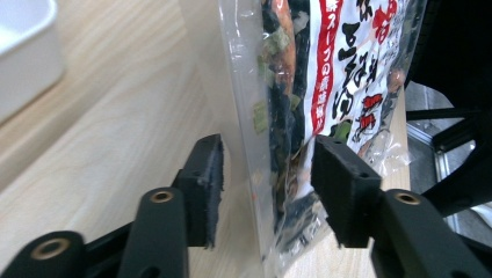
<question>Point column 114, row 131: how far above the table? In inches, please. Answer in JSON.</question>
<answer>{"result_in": 0.0}</answer>
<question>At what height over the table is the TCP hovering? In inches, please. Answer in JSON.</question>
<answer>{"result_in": 2.7}</answer>
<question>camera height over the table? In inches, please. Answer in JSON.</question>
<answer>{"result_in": 6.4}</answer>
